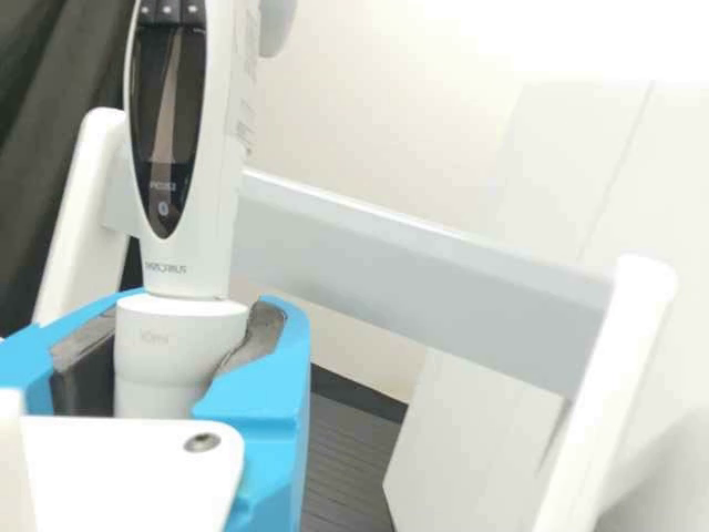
the grey crossbar near (411, 288) distance from lens	22 cm
nearer of the point at (616, 253) and the point at (420, 510)	The point at (616, 253)
lens-to-point at (418, 42) distance	97 cm
deeper of the point at (639, 353) and the point at (391, 135)	The point at (391, 135)
